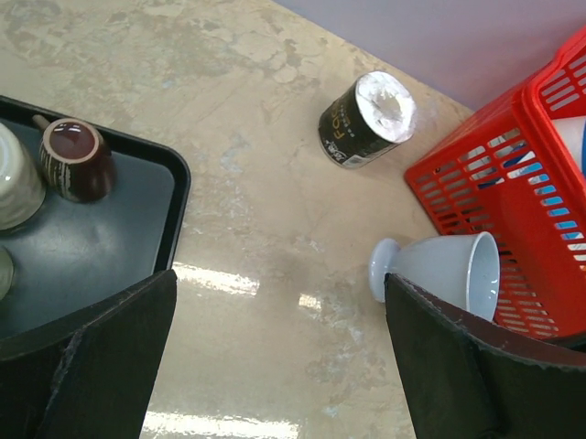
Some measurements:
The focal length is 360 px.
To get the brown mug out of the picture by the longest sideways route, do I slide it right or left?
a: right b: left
a
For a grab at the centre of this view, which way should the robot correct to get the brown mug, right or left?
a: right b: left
b
